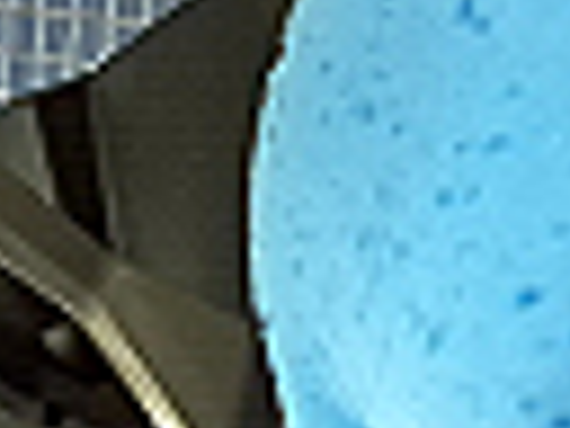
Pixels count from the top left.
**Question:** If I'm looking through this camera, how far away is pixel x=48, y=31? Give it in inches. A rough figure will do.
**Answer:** 35 inches.

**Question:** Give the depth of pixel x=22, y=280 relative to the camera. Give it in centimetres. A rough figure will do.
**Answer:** That's 33 centimetres.

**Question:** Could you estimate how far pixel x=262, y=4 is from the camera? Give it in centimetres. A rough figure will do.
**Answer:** Somewhere near 46 centimetres.

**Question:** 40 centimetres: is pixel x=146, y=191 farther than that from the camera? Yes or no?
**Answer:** yes

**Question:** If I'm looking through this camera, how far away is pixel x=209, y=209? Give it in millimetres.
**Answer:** Estimated at 524 millimetres.

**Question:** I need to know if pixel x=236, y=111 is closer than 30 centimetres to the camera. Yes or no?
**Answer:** no

